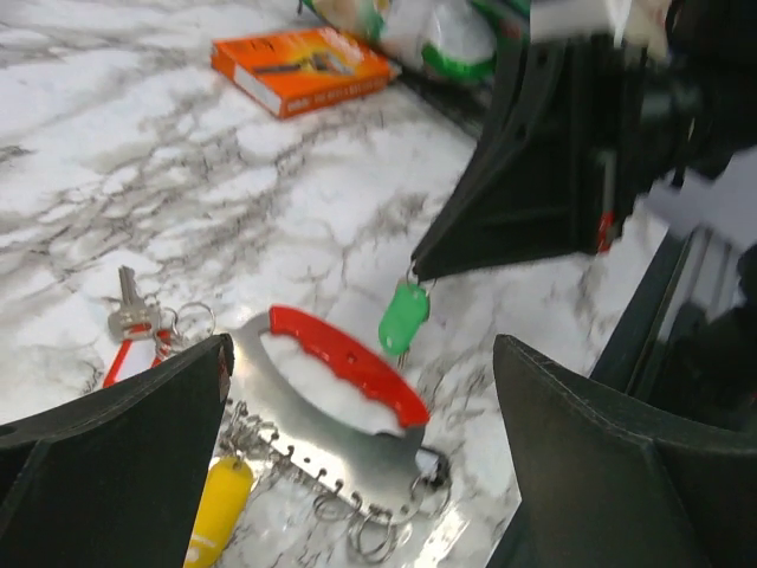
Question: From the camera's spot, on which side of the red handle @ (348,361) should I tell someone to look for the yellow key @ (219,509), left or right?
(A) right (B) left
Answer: B

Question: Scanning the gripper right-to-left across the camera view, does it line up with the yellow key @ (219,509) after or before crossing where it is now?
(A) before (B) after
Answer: B

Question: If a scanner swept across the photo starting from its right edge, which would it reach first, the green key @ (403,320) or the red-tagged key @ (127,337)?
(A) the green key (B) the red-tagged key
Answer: A

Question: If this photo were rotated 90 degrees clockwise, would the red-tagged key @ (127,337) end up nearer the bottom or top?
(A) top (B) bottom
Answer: A

